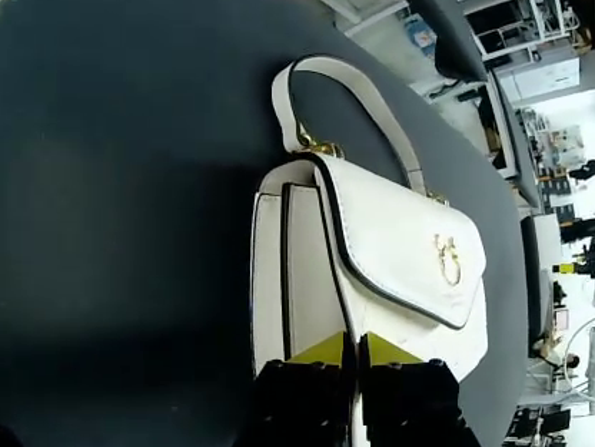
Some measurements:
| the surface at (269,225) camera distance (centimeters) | 14.3 |
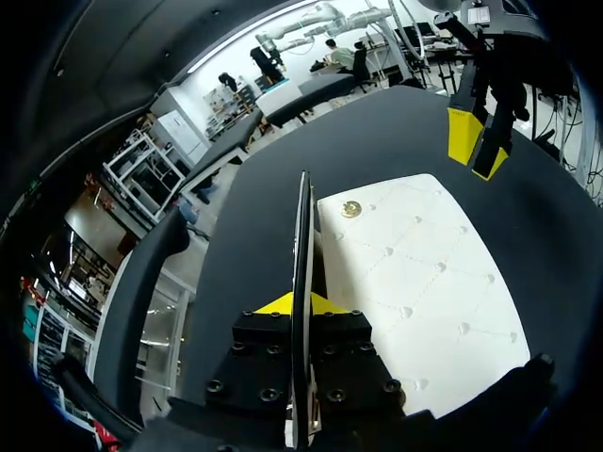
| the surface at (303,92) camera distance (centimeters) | 132.7 |
